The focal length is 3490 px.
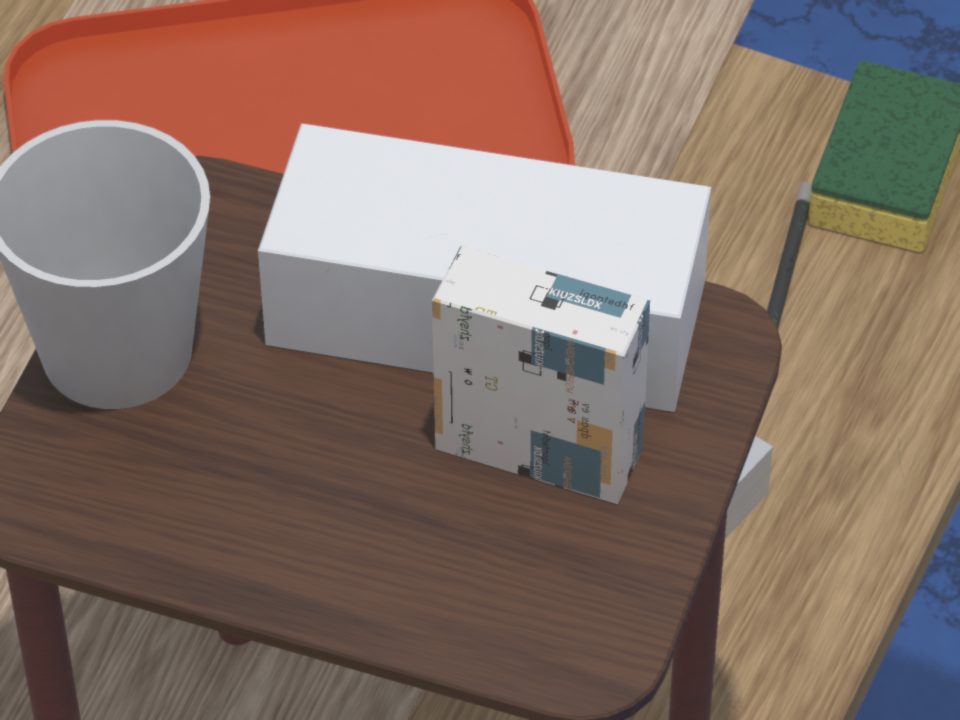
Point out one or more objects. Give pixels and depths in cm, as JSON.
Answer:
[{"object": "pen", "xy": [790, 253], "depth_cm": 168.9}, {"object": "box", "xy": [539, 373], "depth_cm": 119.7}]

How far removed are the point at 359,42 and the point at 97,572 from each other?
0.62 meters

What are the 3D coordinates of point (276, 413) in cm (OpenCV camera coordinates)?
(-7.4, 1.9, 126.4)

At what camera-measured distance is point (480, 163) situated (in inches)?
49.94

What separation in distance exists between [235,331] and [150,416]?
0.05 meters

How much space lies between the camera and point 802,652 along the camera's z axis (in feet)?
5.08

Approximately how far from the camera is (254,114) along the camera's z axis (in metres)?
1.75

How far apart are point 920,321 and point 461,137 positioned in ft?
0.82

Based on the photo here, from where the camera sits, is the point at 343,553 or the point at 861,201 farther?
the point at 861,201

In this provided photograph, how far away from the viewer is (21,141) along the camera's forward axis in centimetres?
174.3

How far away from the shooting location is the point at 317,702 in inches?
60.30

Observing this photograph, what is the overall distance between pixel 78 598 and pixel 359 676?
134mm

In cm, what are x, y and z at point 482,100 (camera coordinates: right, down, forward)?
(0.1, -13.1, 176.0)

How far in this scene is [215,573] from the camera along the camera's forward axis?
3.997ft

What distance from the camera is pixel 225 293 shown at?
1.30 m

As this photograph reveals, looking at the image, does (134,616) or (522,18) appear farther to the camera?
(522,18)

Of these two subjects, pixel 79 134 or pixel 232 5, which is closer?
pixel 79 134

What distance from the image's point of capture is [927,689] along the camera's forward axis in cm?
250.3
